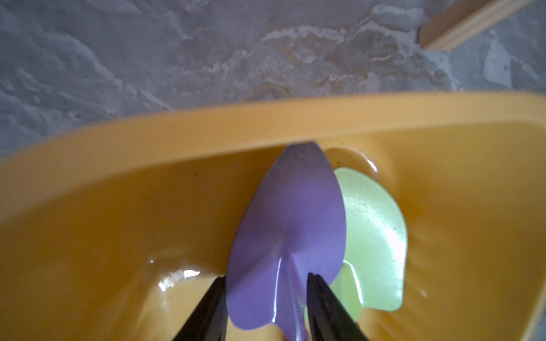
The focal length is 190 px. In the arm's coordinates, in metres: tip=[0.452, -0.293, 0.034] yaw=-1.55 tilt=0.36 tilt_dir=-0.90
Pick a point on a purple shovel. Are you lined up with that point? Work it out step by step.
Purple shovel: pixel (289, 242)
Where the gripper would land: (268, 282)
Gap right in the image ≈ 0.009 m
Gap up in the image ≈ 0.022 m
Image right, in the arm's axes = (cos(yaw), sin(yaw)) = (cos(-1.55), sin(-1.55)) = (0.021, -1.000)
Image up, in the arm's axes = (-sin(yaw), cos(yaw)) = (1.000, 0.021)
Move = gap right * image right + gap up * image up = 0.009 * (0.021, -1.000) + 0.022 * (1.000, 0.021) = (0.022, -0.009) m
Goal = tip + move = (0.452, -0.293) + (0.022, -0.009) = (0.474, -0.302) m
Length of the move = sqrt(0.022^2 + (-0.009)^2) = 0.024 m
Lined up (within 0.02 m)? 0.024 >= 0.02, so no
